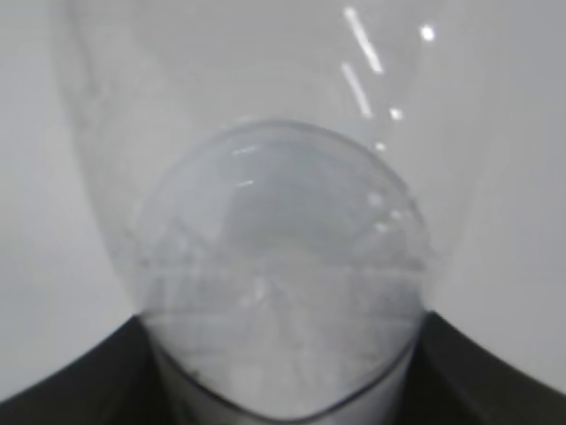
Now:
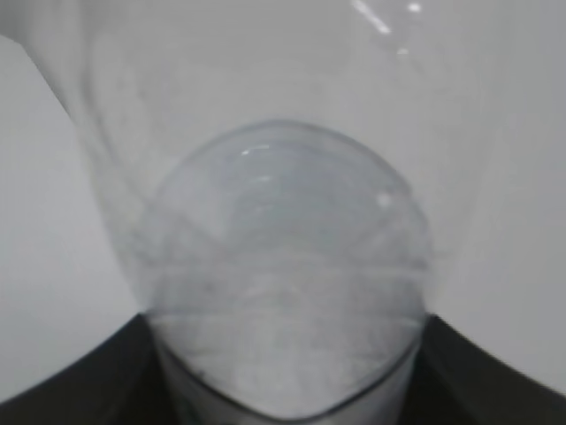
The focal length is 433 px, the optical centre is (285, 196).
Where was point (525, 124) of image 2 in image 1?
[510, 212]
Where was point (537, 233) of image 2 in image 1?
[486, 311]
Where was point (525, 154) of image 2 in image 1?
[500, 238]
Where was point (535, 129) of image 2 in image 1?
[516, 220]
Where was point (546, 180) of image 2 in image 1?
[511, 267]
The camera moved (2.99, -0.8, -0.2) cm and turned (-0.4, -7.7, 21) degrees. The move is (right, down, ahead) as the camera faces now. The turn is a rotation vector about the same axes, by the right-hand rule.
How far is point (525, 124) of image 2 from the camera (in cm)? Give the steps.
Match in image 1: (510, 212)
Lens distortion: small
Corrected for the turn = (510, 212) rotated by (0.4, 7.7, -21) degrees = (578, 110)
Parallax in x = 578 - 525 = 53 px
Pixels from centre = 578 - 285 = 293 px
Depth = (focal length * move right - pixels from centre * move ahead) / parallax = (433 * 2.99 - 293 * (-0.2)) / 53 = (1294.67 - (-58.6)) / 53 = 1353.27 / 53 = 25.5 cm
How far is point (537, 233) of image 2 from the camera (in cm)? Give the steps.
Match in image 1: (486, 311)
Lens distortion: small
Corrected for the turn = (486, 311) rotated by (0.4, 7.7, -21) degrees = (591, 220)
Parallax in x = 591 - 537 = 54 px
Pixels from centre = 591 - 285 = 306 px
Depth = (focal length * move right - pixels from centre * move ahead) / parallax = (433 * 2.99 - 306 * (-0.2)) / 54 = (1294.67 - (-61.2)) / 54 = 1355.87 / 54 = 25.1 cm
